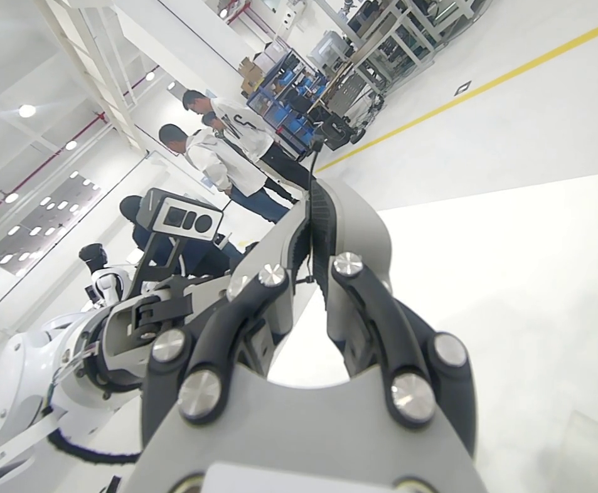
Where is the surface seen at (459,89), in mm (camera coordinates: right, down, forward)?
(1381, -1349, 2127)

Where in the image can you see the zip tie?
[317,146]

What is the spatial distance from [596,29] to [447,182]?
3.676 ft

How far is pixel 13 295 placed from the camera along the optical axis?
5.625m

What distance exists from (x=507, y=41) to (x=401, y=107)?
1187mm

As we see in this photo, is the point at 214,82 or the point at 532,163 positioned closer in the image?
the point at 532,163

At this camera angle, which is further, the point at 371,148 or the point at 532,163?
the point at 371,148

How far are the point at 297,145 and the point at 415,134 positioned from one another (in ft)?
10.715

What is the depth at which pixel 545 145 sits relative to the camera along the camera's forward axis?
3.963 ft

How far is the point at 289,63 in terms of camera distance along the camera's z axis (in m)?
4.455

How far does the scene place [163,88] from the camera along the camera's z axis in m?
6.267

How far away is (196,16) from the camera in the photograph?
3769 millimetres

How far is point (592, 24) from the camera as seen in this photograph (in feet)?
4.276

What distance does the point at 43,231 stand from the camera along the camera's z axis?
18.906ft

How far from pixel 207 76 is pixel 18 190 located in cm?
458.4

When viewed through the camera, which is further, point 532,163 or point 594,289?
point 532,163

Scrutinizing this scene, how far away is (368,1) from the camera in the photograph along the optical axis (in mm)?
3298

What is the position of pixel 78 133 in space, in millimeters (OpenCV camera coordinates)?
(-4719, -2465, 5842)
